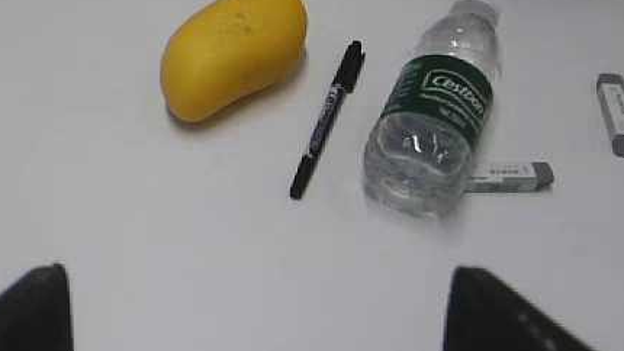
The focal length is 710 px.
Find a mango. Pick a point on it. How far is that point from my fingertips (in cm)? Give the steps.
Where the fingertips would meet: at (253, 314), depth: about 12.0 cm
Mango: at (241, 44), depth: about 44.0 cm
Forward = object depth - fingertip depth = 44.0 - 12.0 = 32.0 cm
Right of the fingertips: about -0.2 cm
Down from the fingertips: about -8.3 cm
Total distance = sqrt(forward^2 + right^2 + down^2) = sqrt(32.0^2 + (-0.2)^2 + (-8.3)^2) = 33.1 cm
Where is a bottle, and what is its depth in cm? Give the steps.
Position in the image: (424, 137)
Opposite edges: (395, 84), (486, 114)
Apparent span = sqrt((486 - 395)^2 + (114 - 84)^2) = 96 px
Physical span: about 5.4 cm
Depth = focal length * physical span / apparent span = 710 * 5.4 / 96 = 39.9 cm
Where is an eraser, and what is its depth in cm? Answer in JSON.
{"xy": [614, 100], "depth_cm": 47.0}
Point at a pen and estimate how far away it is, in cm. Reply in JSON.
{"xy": [344, 83], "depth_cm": 47.8}
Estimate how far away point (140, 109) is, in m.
0.470
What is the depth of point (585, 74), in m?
0.500
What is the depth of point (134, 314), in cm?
37.4
